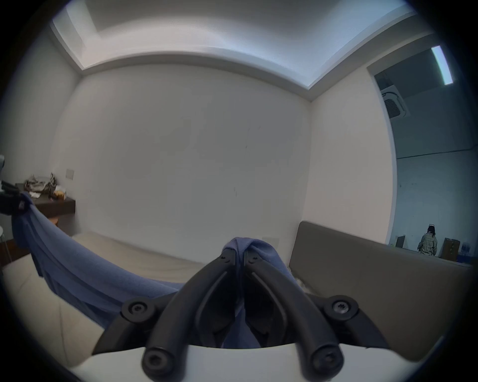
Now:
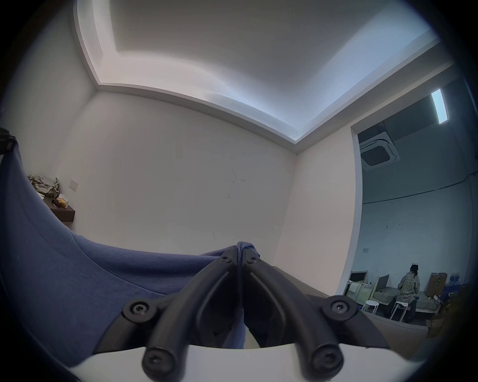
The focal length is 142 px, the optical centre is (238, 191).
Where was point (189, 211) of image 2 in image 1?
[202, 168]
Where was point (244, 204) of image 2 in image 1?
[263, 154]
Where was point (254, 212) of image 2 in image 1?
[276, 162]
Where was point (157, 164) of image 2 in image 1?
[158, 124]
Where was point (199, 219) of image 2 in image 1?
[215, 176]
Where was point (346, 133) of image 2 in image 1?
[362, 74]
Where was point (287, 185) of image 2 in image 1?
[305, 132]
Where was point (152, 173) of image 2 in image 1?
[154, 135]
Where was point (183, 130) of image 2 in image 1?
[184, 85]
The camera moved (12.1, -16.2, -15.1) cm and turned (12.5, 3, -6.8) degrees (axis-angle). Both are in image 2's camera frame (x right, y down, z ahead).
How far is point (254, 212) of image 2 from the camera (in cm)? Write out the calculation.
Same point in image 1: (276, 162)
Lens distortion: small
Corrected for the turn = (276, 162) rotated by (-12.5, -3, 6.8) degrees = (269, 198)
Disparity in x = 269 - 254 = 15 px
Pixels from centre = 269 - 238 = 31 px
Depth = (focal length * move right - pixels from centre * move ahead) / disparity = (142 * 12.1 - 31 * (-15.1)) / 15 = (1718.2 - (-468.1)) / 15 = 2186.3 / 15 = 145.8 cm
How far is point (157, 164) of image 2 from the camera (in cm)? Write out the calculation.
Same point in image 1: (158, 124)
Lens distortion: too large to triangulate
Depth ≈ 123.2 cm
